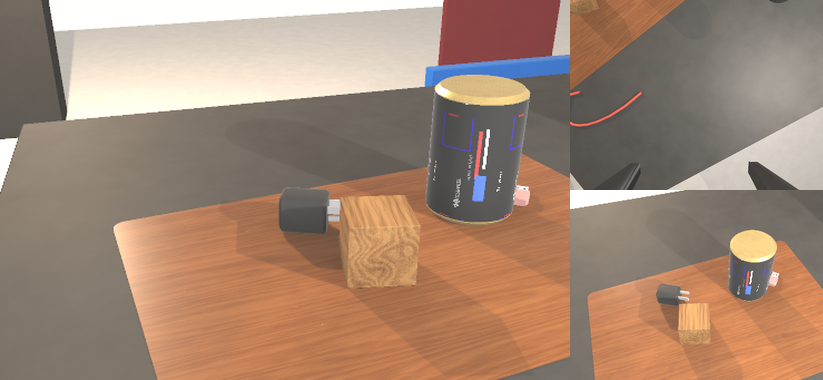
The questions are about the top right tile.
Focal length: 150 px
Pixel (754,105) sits 39 cm from the camera.
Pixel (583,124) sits 38 cm from the camera.
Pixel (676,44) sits 36 cm from the camera.
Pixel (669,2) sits 35 cm from the camera.
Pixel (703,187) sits 115 cm from the camera.
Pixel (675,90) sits 38 cm from the camera.
